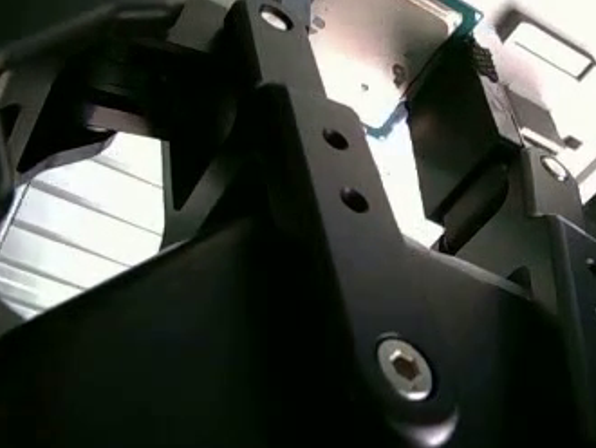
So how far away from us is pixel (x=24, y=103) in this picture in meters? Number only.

0.09

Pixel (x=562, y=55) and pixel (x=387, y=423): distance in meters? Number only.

0.36

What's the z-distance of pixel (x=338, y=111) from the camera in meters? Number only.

0.10

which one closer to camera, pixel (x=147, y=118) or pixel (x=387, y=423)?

pixel (x=387, y=423)

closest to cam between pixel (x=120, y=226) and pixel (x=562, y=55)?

pixel (x=562, y=55)

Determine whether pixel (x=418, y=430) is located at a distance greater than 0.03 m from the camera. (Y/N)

Y

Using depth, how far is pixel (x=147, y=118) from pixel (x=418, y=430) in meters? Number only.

0.07

